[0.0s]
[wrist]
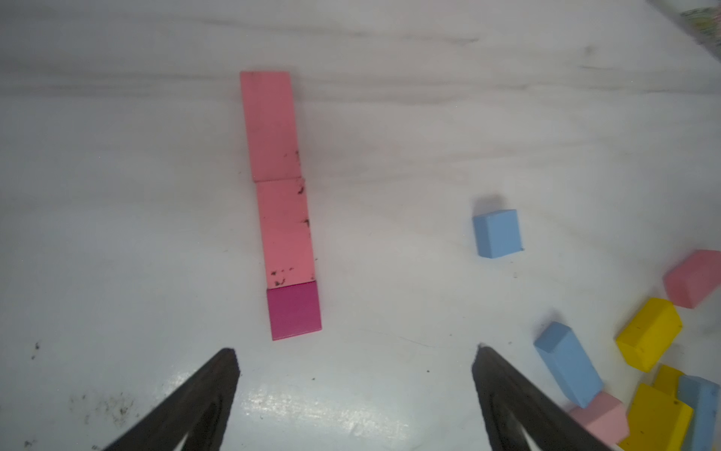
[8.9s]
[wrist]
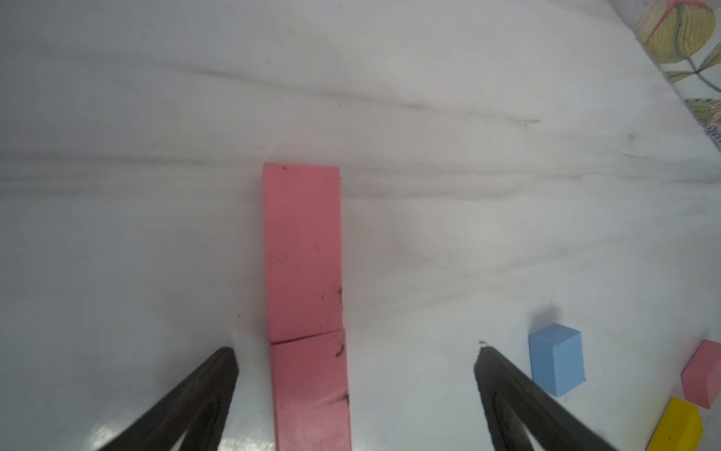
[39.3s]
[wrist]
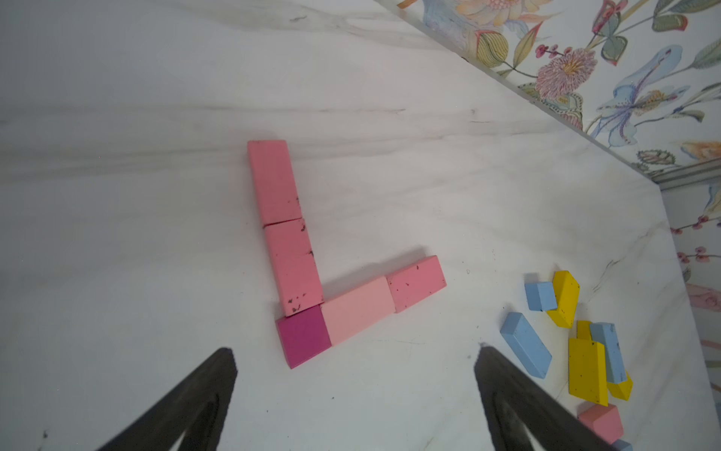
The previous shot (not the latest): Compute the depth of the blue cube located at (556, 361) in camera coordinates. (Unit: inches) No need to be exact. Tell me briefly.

Looks like 6 inches.

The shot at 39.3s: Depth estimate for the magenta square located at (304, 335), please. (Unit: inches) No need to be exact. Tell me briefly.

Approximately 7 inches.

